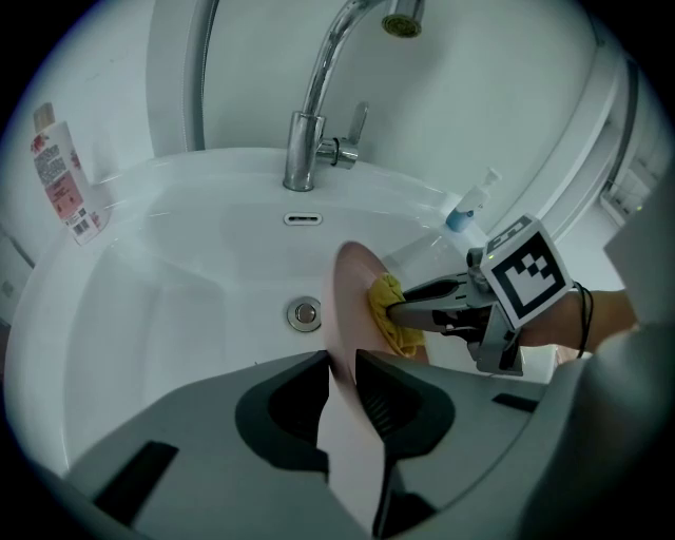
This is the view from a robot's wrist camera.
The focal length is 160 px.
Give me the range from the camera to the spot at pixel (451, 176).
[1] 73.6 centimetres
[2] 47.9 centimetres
[2] 47.9 centimetres
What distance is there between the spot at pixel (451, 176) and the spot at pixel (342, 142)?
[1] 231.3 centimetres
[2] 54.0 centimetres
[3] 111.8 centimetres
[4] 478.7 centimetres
[2] 54.0 centimetres
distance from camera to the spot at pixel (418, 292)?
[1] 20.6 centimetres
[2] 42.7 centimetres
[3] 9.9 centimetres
[1] 20.6 centimetres
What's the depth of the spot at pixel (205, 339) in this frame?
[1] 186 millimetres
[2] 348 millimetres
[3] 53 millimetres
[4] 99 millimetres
[1] 186 millimetres
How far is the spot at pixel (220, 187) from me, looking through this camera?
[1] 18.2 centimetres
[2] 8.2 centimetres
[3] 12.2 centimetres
[1] 18.2 centimetres
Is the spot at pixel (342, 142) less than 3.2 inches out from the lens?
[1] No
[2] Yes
[1] No
